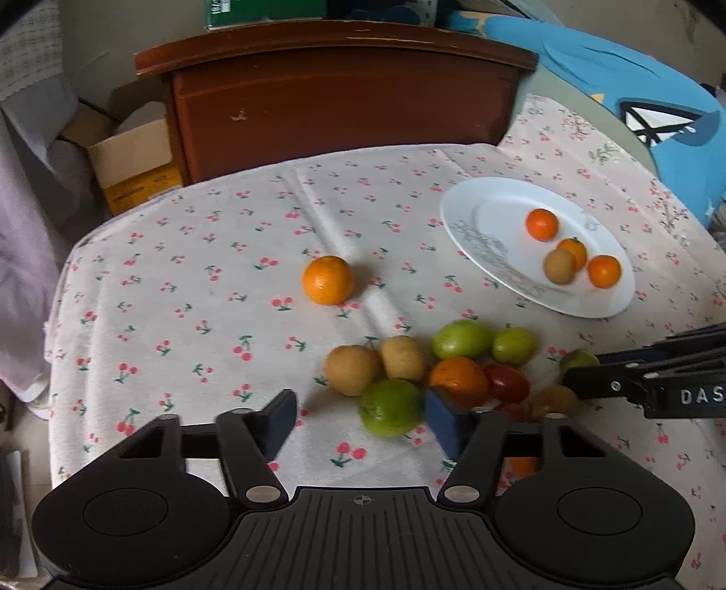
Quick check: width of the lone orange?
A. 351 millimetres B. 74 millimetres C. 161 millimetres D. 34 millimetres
D. 34 millimetres
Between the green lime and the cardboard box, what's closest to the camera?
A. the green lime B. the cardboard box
A. the green lime
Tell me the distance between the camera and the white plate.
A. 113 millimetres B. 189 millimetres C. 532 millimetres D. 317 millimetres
D. 317 millimetres
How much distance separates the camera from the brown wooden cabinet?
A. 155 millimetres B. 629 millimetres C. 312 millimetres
C. 312 millimetres
